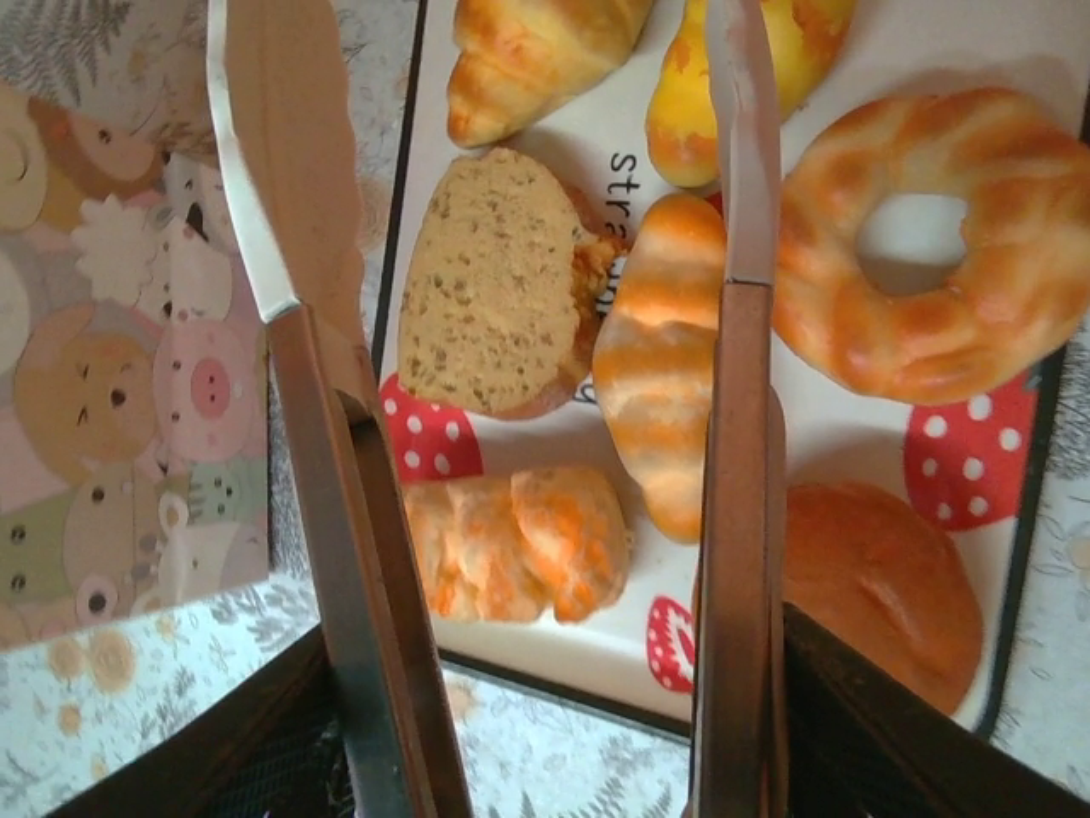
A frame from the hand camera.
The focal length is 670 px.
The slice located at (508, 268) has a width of 8cm.
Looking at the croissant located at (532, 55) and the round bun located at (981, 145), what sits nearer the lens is the round bun.
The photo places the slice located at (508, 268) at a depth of 27cm.
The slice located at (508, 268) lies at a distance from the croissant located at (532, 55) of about 8cm.
